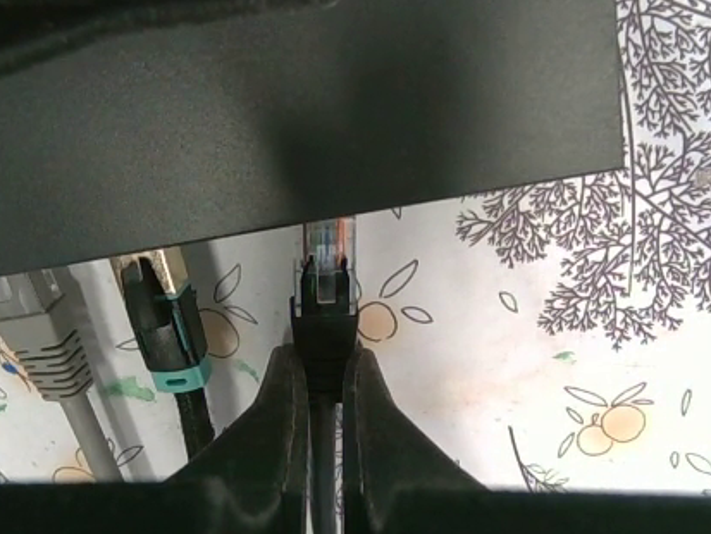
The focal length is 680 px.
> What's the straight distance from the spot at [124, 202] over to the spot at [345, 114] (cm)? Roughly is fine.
Roughly 4 centimetres
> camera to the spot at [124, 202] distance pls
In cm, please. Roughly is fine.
Roughly 11 centimetres
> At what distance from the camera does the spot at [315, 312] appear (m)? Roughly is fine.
Roughly 0.13 metres
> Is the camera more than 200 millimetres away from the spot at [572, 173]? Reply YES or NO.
NO
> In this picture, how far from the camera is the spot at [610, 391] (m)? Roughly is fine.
Roughly 0.15 metres
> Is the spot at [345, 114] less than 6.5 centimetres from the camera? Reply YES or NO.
NO
